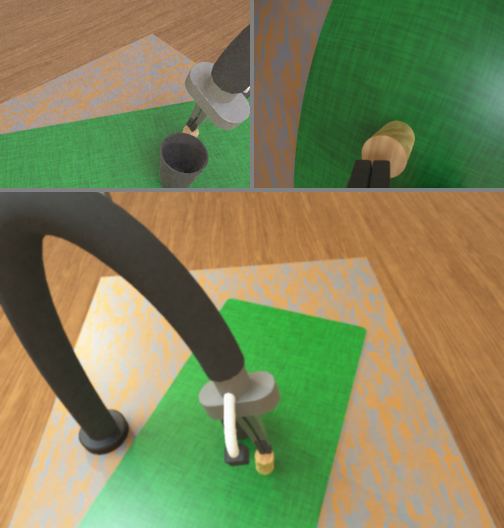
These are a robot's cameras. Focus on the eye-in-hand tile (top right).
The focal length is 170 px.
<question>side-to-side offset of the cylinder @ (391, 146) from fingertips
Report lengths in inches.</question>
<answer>Right by 0.4 in</answer>
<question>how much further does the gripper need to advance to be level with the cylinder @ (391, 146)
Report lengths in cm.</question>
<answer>Approximately 1.1 cm</answer>
